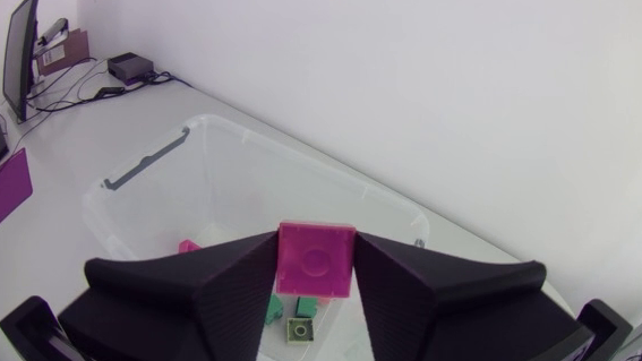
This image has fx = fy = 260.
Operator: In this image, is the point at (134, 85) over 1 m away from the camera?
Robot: no
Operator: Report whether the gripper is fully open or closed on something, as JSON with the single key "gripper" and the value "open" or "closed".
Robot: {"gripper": "closed"}
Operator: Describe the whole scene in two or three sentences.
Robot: A black two-fingered gripper holds a magenta block above a translucent plastic bin on a pale table beside a white wall. A few small coloured blocks, including green and pink ones, lie in the bin. In the upper left are a dark screen, a small black box and some tangled cables.
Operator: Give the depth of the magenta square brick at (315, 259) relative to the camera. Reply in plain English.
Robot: Seen from the camera, the magenta square brick at (315, 259) lies at a depth of 0.107 m.
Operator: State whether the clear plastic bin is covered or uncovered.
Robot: Uncovered, with no lid on
